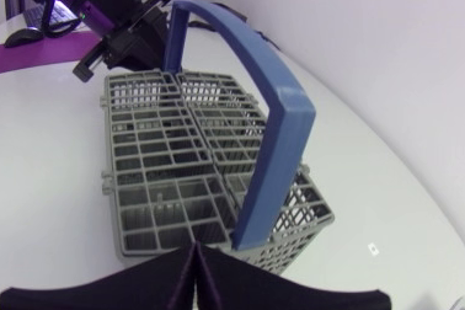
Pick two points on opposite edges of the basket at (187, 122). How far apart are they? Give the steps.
Actual size ~ 14.7 cm
Edge pixels: (109, 157), (310, 179)
Size in the image = sqrt((310 - 109)**2 + (179 - 157)**2) = 202 px
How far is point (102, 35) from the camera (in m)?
0.266
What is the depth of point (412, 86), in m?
0.439
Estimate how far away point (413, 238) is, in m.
0.338
